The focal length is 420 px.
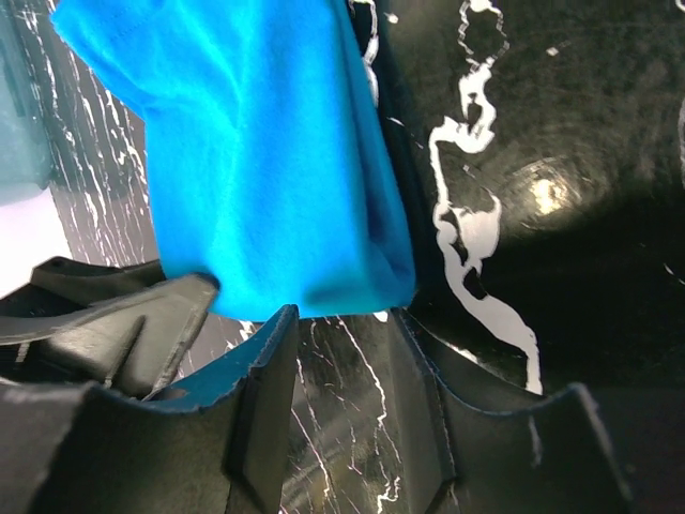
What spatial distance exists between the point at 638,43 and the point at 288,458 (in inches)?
10.30

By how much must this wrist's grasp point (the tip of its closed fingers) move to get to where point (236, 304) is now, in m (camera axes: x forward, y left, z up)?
(0.034, 0.047, 0.001)

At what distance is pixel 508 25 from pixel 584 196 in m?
0.045

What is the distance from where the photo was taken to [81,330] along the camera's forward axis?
0.192 meters

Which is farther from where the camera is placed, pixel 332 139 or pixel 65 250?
pixel 65 250

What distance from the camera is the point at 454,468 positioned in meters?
0.061

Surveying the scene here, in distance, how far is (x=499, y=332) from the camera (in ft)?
0.413

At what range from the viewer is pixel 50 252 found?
2.205ft

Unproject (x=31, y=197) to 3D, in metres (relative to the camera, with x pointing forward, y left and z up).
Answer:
(0.604, 0.459, 0.093)

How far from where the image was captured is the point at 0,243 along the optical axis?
2.101 feet

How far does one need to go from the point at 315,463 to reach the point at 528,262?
181 millimetres

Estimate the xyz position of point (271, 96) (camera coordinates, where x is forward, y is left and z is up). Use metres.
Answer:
(0.136, 0.025, 0.054)

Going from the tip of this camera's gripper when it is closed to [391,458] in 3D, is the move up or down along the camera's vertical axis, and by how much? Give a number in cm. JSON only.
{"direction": "down", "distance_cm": 6.7}

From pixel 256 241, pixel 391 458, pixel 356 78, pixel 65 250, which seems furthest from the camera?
pixel 65 250

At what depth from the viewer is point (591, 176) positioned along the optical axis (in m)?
0.097

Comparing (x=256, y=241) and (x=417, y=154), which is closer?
(x=417, y=154)

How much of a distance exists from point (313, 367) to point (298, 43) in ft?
0.477

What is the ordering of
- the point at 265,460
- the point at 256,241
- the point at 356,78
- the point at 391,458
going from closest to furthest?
the point at 265,460 < the point at 356,78 < the point at 256,241 < the point at 391,458

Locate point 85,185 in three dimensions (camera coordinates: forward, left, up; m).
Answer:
(0.468, 0.295, 0.085)

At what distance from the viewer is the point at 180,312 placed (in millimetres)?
192

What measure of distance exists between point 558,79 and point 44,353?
0.230 meters

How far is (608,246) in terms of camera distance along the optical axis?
98 millimetres

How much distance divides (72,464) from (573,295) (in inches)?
4.29

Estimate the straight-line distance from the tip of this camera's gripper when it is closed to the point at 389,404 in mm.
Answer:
51

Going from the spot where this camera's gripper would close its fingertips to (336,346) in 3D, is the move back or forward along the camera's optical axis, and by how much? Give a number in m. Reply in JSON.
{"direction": "forward", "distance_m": 0.041}

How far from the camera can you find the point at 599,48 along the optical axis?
8.9 centimetres
